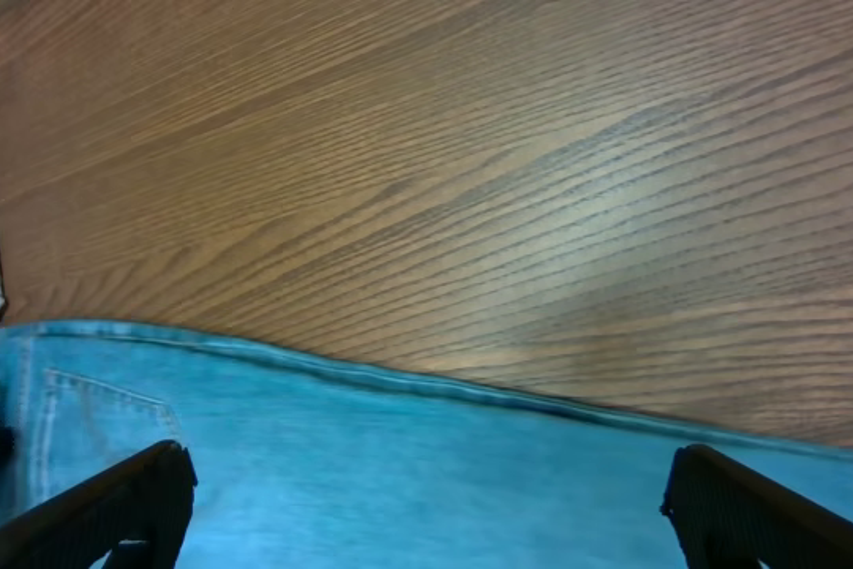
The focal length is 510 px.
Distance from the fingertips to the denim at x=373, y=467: 27.3 cm.
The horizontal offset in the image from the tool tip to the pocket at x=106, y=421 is 25.5 cm to the left.
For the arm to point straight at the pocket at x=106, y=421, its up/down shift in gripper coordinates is 19.3 cm down.
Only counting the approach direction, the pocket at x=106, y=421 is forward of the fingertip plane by 24.3 cm.
